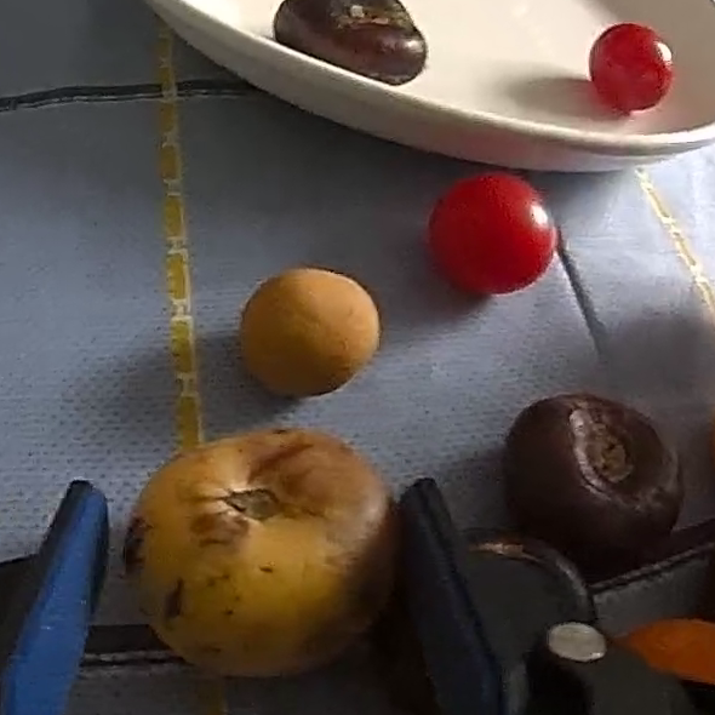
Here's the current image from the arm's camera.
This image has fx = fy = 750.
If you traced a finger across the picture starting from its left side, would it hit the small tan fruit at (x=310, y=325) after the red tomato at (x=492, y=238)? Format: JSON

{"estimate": "no"}

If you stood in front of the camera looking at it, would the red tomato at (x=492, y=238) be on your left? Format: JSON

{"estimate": "yes"}

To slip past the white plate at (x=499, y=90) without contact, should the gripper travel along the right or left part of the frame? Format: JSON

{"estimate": "left"}

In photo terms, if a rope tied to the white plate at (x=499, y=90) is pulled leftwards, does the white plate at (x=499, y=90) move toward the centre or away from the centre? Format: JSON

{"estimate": "toward the centre"}

